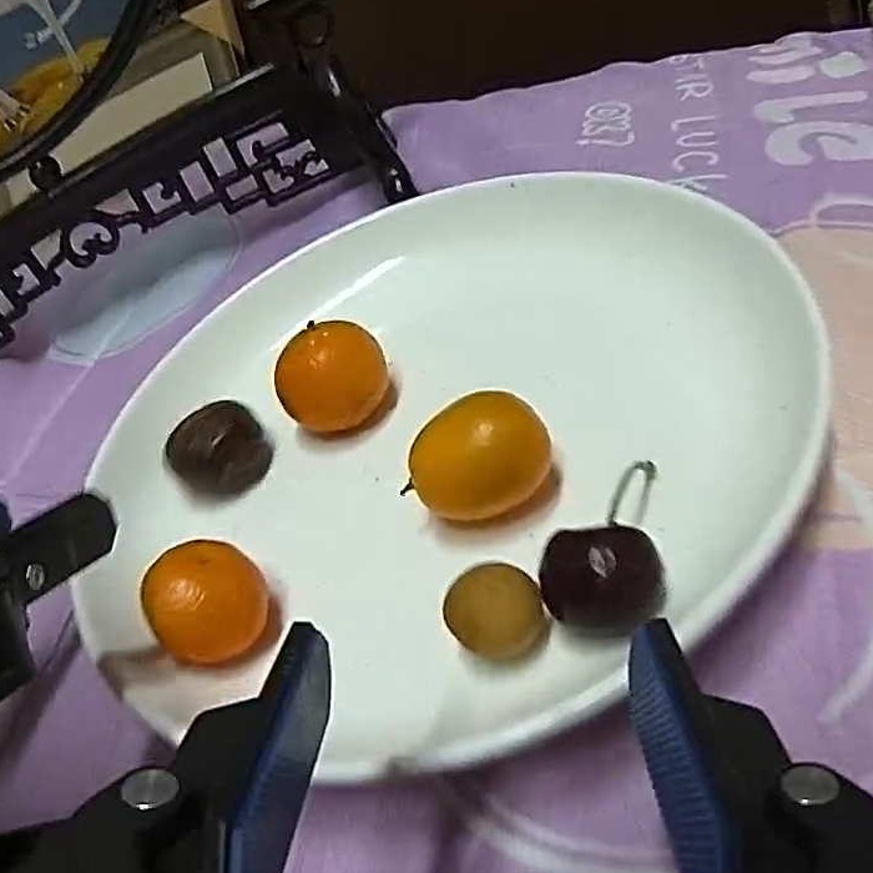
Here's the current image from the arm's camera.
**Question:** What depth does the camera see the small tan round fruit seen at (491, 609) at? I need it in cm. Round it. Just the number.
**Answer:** 18

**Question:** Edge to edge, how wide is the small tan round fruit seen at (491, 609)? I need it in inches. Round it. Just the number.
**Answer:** 1

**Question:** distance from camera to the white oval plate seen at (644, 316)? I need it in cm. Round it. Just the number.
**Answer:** 27

